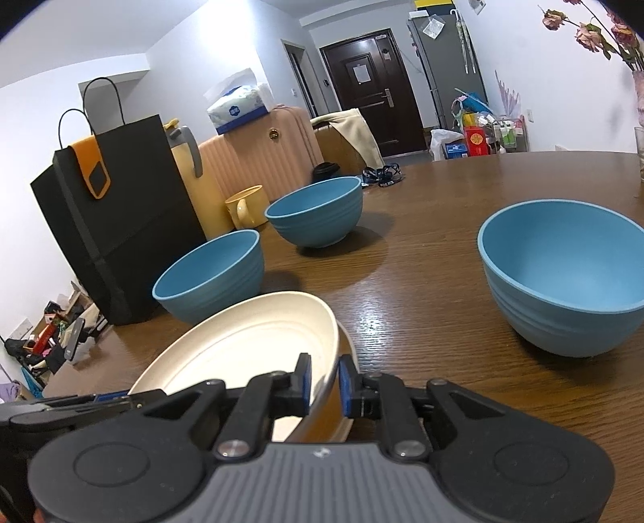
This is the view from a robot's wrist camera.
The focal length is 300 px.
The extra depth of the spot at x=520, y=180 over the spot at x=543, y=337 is 30 centimeters.
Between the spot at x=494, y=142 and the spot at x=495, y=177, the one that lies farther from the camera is the spot at x=494, y=142.
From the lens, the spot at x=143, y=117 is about 280 centimeters away.
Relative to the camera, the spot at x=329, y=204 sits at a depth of 37 centimeters.
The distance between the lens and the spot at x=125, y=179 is 41 centimeters.
